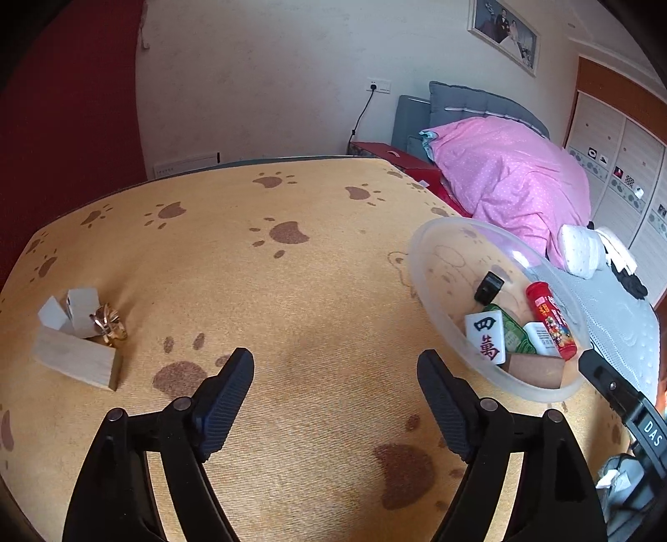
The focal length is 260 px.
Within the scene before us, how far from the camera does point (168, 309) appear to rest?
17.5 centimetres

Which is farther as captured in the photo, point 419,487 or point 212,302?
point 212,302

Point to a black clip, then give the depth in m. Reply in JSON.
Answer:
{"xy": [489, 287], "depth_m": 0.206}

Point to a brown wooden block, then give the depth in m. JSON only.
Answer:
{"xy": [536, 368], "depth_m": 0.138}

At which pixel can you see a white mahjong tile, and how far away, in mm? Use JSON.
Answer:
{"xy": [486, 337], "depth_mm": 155}

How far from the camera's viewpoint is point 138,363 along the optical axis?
0.452 feet

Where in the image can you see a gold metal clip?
[109, 328]

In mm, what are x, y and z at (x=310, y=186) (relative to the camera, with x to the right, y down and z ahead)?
(-34, -138, 347)

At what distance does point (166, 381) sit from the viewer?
0.443ft

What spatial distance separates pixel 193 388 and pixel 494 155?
1.320 m

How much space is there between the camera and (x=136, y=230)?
0.784 feet

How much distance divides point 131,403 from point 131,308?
0.281ft

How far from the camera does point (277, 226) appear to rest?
26.6cm

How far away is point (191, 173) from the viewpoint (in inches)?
14.02

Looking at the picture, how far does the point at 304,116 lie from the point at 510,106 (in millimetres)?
1625

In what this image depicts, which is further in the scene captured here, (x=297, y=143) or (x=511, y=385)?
(x=297, y=143)

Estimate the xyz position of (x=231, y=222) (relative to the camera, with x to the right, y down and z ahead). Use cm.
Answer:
(-11.5, -6.8, 26.4)

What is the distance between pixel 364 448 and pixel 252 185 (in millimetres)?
339

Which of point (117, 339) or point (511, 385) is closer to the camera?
point (511, 385)

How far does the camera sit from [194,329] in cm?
16.7

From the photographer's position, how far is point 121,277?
18.8 cm
